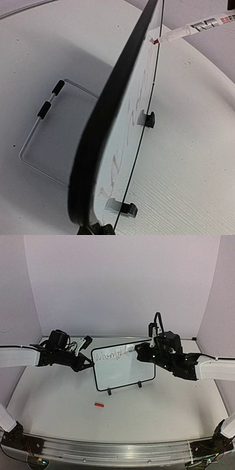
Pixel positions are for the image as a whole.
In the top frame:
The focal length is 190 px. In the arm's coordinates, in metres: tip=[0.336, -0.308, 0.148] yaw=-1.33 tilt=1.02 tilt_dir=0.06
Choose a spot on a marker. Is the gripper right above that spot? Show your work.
Marker: at (193, 27)
Going straight down, the gripper lands at: (65, 234)
Offset right in the picture ≈ 0.068 m
Offset up in the picture ≈ 0.142 m
Picture right, in the arm's axes = (cos(yaw), sin(yaw)) = (cos(-1.33), sin(-1.33)) = (0.238, -0.971)
Picture up, in the arm's axes = (-sin(yaw), cos(yaw)) = (0.971, 0.238)
Move = offset right * picture right + offset up * picture up = 0.068 * (0.238, -0.971) + 0.142 * (0.971, 0.238) = (0.154, -0.032) m
New position = tip + move = (0.336, -0.308) + (0.154, -0.032) = (0.490, -0.340) m
Length of the move = sqrt(0.154^2 + (-0.032)^2) = 0.157 m
Lined up (within 0.02 m)? 0.157 >= 0.02, so no
